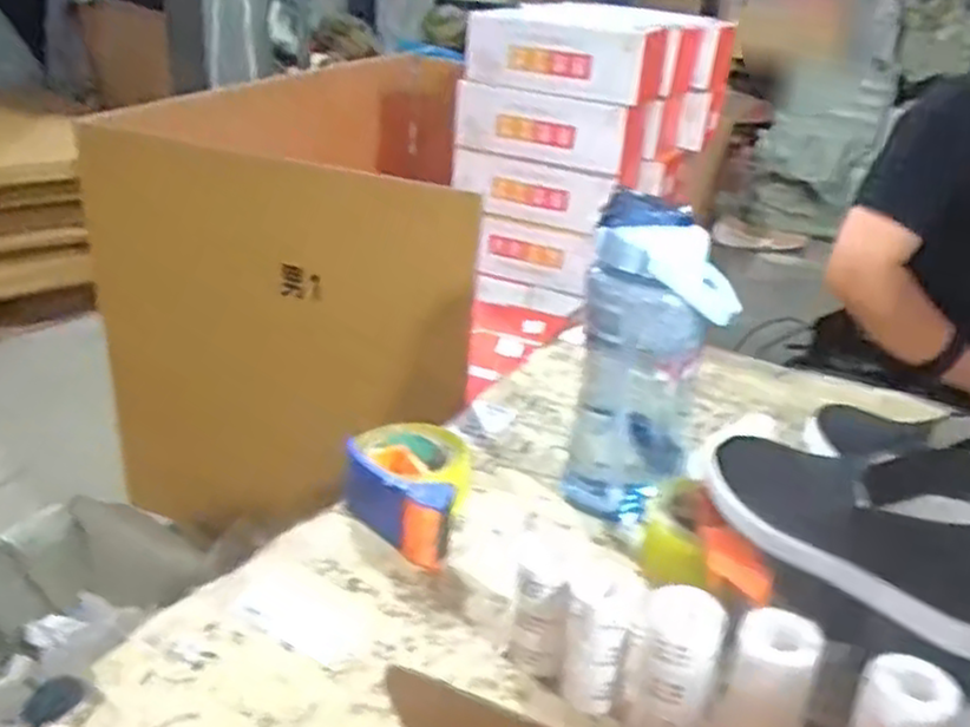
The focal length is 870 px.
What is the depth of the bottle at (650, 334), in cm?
75.9
